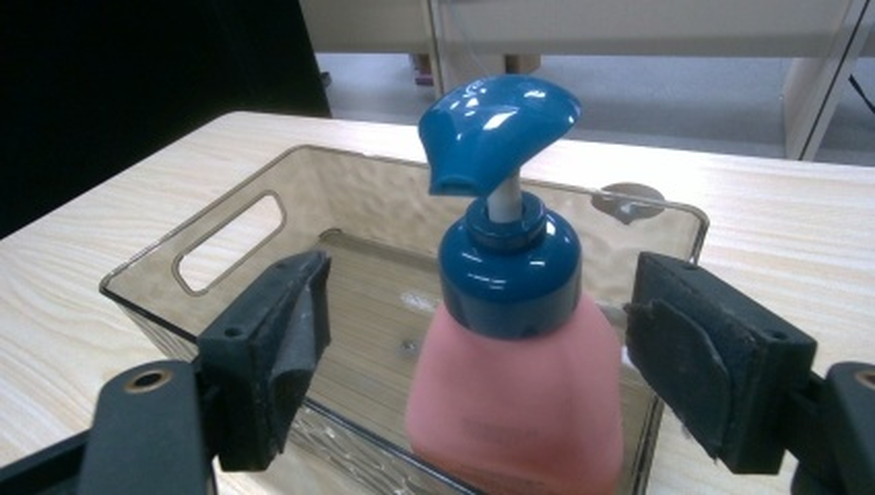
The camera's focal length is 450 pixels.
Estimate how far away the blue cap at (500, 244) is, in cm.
10.7
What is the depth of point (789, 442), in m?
0.065
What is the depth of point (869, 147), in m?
1.351
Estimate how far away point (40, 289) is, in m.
0.367
